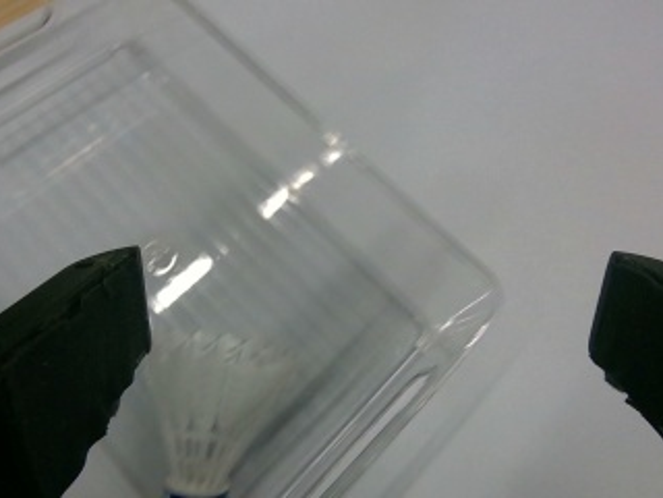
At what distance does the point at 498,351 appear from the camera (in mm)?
230

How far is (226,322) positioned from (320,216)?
0.074m

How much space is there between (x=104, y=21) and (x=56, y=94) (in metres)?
0.058

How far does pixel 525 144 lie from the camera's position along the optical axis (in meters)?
0.274

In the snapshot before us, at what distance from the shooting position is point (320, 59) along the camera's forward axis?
28.0cm

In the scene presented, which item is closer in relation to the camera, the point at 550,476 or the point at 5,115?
the point at 550,476

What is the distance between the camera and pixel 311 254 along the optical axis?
0.237m

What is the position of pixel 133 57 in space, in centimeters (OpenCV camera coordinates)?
(-11.9, -11.5, 26.7)

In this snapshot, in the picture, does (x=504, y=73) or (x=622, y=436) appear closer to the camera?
(x=622, y=436)

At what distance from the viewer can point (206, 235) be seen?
235 mm

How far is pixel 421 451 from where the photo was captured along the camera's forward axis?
0.691 ft

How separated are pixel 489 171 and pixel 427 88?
6.6 centimetres

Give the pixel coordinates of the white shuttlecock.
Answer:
(210, 436)

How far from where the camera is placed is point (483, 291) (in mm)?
240

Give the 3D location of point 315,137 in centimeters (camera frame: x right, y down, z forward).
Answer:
(-0.9, -6.4, 26.1)

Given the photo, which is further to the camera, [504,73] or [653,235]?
[504,73]

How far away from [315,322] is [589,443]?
146mm

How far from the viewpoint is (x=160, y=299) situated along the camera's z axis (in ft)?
0.728
